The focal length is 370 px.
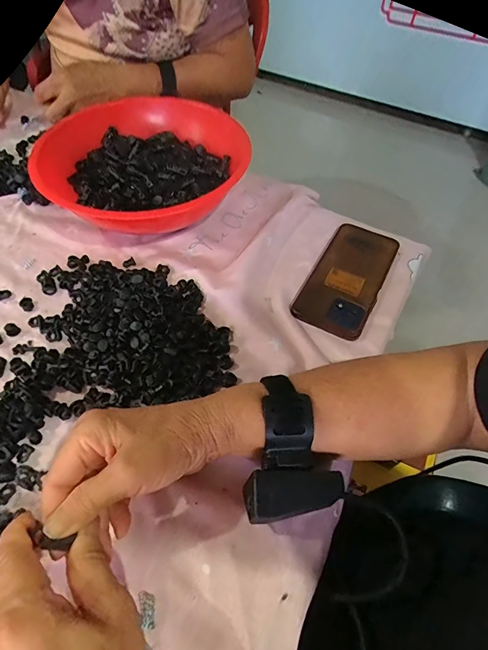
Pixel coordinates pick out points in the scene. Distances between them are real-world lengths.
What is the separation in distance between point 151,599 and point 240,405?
14.5 cm

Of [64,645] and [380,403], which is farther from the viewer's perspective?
[380,403]

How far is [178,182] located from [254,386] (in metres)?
0.287

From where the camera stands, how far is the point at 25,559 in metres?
0.193

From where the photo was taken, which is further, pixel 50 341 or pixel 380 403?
pixel 50 341

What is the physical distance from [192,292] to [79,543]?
24.9cm

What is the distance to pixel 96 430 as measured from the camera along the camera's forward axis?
0.243 meters

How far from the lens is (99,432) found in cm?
24.3

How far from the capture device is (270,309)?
1.300ft

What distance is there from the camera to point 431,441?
0.282 metres

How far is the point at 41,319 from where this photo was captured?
38.4 centimetres

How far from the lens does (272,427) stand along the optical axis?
265 millimetres

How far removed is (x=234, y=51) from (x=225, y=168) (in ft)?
0.852

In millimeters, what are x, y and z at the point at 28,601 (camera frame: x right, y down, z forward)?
(-100, 128, 171)

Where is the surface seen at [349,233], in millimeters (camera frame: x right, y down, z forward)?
(133, -115, 463)

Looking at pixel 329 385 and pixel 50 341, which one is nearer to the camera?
pixel 329 385

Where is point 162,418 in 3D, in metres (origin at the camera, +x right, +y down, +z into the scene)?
(-0.056, 0.064, 0.253)

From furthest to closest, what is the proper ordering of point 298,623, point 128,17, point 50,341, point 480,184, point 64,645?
point 480,184 > point 128,17 > point 50,341 > point 298,623 > point 64,645

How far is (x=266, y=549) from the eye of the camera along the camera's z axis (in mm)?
271

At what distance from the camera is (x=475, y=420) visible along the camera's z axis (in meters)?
0.281

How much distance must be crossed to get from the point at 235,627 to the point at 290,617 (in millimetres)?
39

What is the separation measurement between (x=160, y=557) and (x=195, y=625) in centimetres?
4.8

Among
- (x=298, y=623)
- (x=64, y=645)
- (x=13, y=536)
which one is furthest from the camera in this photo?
(x=298, y=623)
